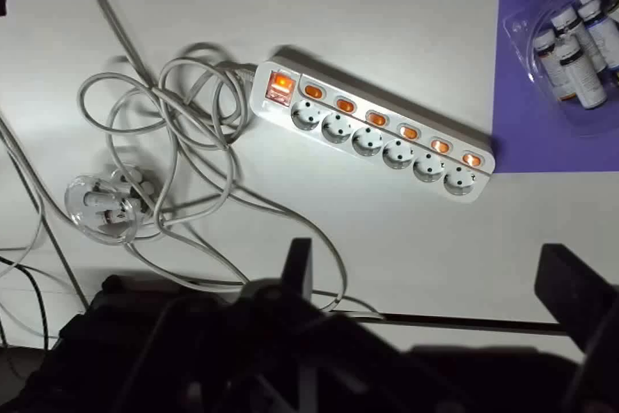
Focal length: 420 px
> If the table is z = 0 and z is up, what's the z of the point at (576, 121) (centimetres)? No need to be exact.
Its height is 0 cm.
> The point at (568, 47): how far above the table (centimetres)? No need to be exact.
It's 4 cm up.
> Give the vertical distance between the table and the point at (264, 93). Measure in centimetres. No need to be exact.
Its height is 4 cm.
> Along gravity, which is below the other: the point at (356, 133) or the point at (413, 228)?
The point at (413, 228) is lower.
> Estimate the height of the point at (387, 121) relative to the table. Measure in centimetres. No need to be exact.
It's 3 cm up.
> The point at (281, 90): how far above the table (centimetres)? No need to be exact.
Its height is 4 cm.
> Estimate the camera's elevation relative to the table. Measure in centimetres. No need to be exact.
The camera is at 53 cm.
